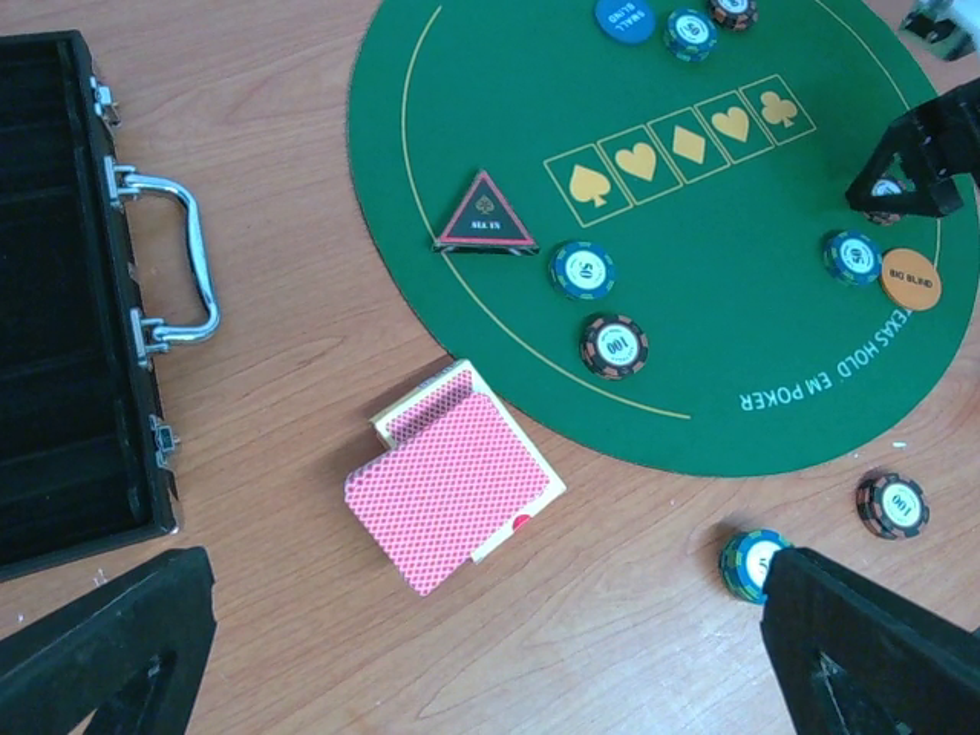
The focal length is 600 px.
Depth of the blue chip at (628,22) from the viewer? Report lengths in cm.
45.5 cm
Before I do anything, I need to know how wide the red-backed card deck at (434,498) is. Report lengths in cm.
8.9 cm
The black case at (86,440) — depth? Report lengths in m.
0.292 m
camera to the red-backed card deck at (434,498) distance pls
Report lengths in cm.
30.4 cm
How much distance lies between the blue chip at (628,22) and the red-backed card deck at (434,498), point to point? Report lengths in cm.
38.9 cm
